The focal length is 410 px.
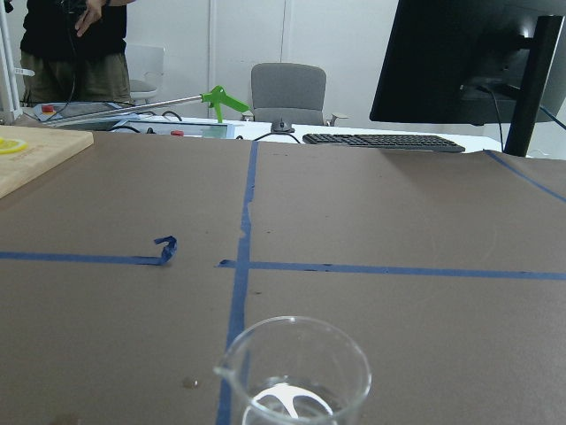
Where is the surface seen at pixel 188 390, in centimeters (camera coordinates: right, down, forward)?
(-4.7, 9.0, 20.4)

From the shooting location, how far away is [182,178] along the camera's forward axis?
49.1cm

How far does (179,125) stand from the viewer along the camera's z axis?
107.9cm

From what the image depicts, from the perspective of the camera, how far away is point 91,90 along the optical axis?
1.566 m

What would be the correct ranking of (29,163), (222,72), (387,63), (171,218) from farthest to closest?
(222,72) > (387,63) > (29,163) > (171,218)

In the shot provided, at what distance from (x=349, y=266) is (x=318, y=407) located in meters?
0.143

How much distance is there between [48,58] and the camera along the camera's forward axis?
1.487 metres

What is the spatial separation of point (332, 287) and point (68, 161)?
39.0cm

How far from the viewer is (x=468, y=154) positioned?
0.698 metres

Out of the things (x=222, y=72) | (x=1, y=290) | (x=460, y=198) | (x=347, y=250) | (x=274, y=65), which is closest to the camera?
(x=1, y=290)

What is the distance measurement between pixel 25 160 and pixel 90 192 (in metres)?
0.091

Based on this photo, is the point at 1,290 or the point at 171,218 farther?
the point at 171,218

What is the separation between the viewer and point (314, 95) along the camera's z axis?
2379mm

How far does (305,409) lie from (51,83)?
1698mm

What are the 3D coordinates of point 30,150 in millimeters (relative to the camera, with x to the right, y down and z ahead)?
(-299, -71, 482)

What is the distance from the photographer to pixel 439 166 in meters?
0.629

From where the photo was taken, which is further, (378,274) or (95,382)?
(378,274)

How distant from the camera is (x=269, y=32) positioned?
2375 millimetres

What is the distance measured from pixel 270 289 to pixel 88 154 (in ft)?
1.244

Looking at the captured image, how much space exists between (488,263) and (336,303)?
157 mm

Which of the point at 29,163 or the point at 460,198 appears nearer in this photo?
the point at 29,163

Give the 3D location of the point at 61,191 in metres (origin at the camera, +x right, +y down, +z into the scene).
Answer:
(-0.231, -0.020, 0.423)

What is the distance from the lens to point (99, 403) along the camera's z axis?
0.193 m
